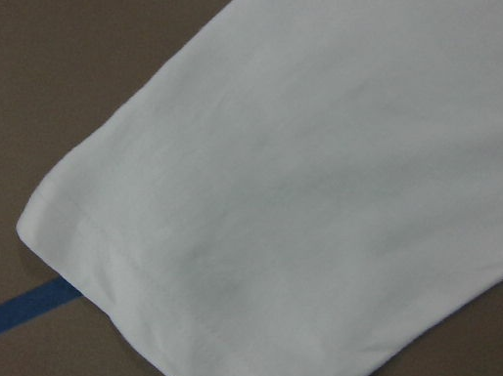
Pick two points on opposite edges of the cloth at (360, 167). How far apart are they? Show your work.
Physical span ≈ 14.4 cm
Edges: (216, 15), (478, 293)
Span in pixels = √((478 − 216)² + (293 − 15)²) = 382 px
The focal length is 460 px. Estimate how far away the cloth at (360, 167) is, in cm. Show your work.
Distance from the camera = focal length × physical span / span in pixels = 460 × 14.4 / 382 = 17.3 cm
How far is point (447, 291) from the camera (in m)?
0.164
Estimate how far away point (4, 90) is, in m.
0.183
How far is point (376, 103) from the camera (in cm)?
17.4
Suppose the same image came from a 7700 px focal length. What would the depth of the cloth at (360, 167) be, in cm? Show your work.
Distance from the camera = focal length × physical span / span in pixels = 7700 × 14.4 / 382 = 290.3 cm
